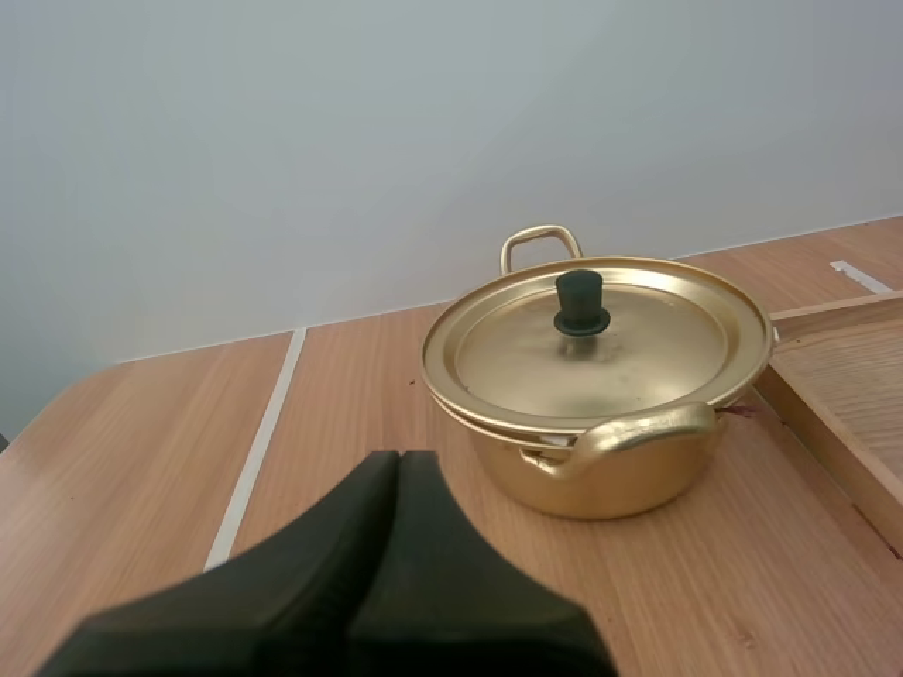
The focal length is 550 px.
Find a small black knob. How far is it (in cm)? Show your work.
Location: (582, 318)
Edge pixels: (582, 270), (582, 336)
Span in the image = 336 − 270 = 66 px
True span ≈ 3.3 cm
Distance = focal length × true span / span in the image = 550 × 3.3 / 66 = 27.5 cm
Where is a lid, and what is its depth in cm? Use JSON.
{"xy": [550, 351], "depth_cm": 26.6}
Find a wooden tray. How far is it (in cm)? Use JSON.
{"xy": [833, 380], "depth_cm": 30.8}
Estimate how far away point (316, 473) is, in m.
0.332
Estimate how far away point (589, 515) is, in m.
0.262
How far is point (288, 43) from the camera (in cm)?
38.5
